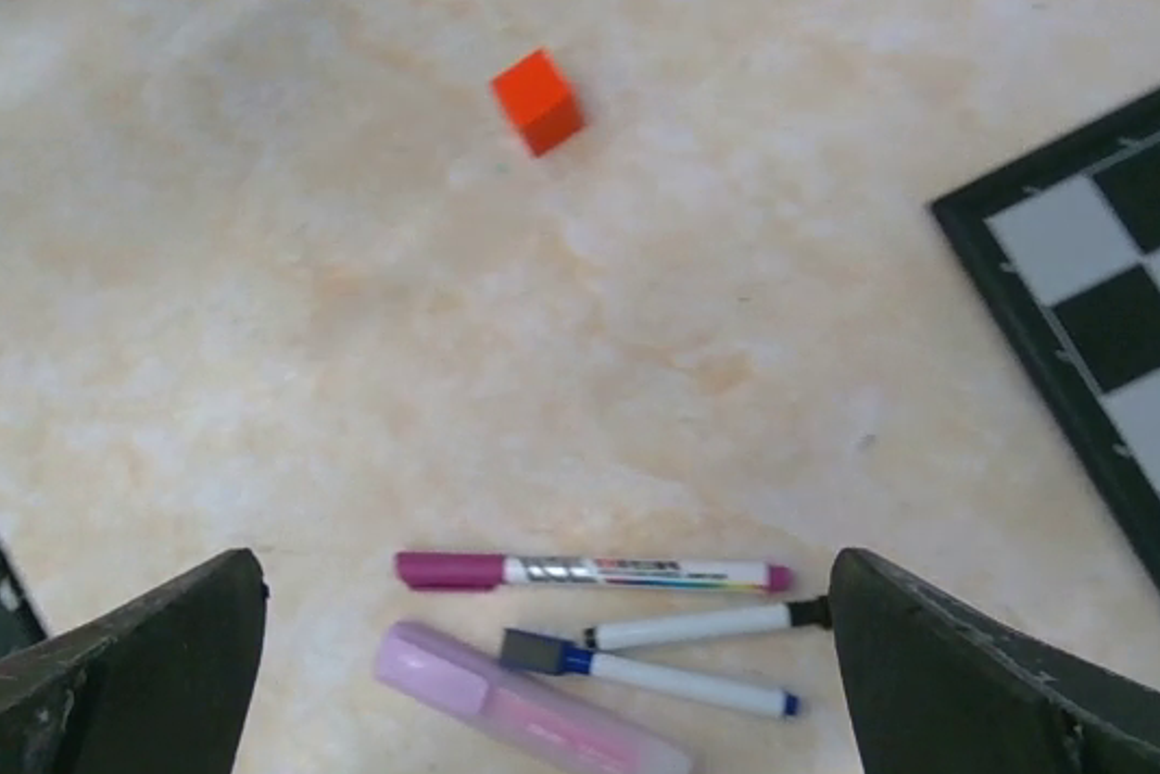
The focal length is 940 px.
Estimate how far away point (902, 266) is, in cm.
34.5
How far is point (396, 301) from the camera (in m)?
0.377
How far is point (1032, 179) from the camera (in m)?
0.322
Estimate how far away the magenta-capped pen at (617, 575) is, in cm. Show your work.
True size: about 14.2 cm
Edge pixels: (396, 570), (791, 580)
Apparent size = sqrt((791 - 396)^2 + (580 - 570)^2) = 395 px
Distance from the camera = focal length * true size / apparent size = 940 * 14.2 / 395 = 33.8 cm
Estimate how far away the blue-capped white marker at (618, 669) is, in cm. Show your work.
True size: about 10.3 cm
Edge pixels: (503, 646), (797, 705)
Apparent size = sqrt((797 - 503)^2 + (705 - 646)^2) = 300 px
Distance from the camera = focal length * true size / apparent size = 940 * 10.3 / 300 = 32.3 cm
